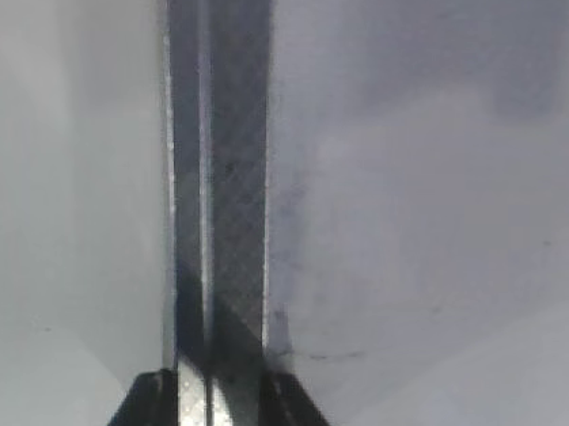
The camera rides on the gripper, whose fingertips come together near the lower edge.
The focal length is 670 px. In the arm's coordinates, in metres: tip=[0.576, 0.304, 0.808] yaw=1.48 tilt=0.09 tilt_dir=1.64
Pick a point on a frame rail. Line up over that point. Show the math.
Frame rail: at (217, 147)
Where the gripper would land: (215, 418)
Error right in the picture ≈ 0.000 m
Error up in the picture ≈ 0.050 m
Picture right, in the arm's axes = (cos(yaw), sin(yaw)) = (cos(1.48), sin(1.48)) = (0.091, 0.996)
Picture up, in the arm's axes = (-sin(yaw), cos(yaw)) = (-0.996, 0.091)
Move = error right × picture right + error up × picture up = 0.000 × (0.091, 0.996) + 0.050 × (-0.996, 0.091) = (-0.050, 0.005) m
Goal = tip + move = (0.576, 0.304) + (-0.050, 0.005) = (0.526, 0.309) m
Distance to move = √((-0.050)² + 0.005²) = 0.050 m
Lined up before the move (within 0.02 m)? 0.050 ≥ 0.02, so no
